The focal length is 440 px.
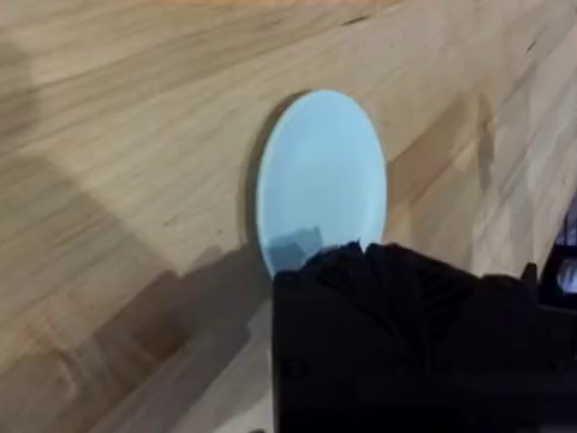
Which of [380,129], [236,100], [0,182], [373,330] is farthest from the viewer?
[380,129]

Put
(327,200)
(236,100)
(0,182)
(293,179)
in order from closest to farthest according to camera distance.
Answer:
(0,182) → (236,100) → (293,179) → (327,200)

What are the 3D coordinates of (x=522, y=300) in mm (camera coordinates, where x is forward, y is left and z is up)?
(155, -80, -29)

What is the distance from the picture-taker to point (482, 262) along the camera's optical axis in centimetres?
46.6

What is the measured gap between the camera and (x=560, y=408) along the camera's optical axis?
0.102 m

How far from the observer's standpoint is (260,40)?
19.5cm

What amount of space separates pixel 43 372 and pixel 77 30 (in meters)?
0.106

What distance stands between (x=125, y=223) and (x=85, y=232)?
1.4cm

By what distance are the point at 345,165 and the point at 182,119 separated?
0.351 feet

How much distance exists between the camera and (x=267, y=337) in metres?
0.210

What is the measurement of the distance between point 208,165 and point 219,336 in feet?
0.238

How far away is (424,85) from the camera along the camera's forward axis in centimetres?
32.9

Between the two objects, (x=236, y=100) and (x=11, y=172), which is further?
(x=236, y=100)

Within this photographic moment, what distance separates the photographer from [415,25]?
311 millimetres

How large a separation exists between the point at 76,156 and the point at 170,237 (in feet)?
0.148

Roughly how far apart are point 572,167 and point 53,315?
0.939m

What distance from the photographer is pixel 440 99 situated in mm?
352

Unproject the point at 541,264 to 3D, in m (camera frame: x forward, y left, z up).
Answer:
(0.692, -0.386, -0.073)

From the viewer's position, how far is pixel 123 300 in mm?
149

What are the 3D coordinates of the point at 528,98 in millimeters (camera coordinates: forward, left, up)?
(561, -296, 146)

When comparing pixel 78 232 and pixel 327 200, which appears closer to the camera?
pixel 78 232

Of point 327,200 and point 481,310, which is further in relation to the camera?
point 327,200

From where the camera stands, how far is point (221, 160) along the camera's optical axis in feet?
0.595
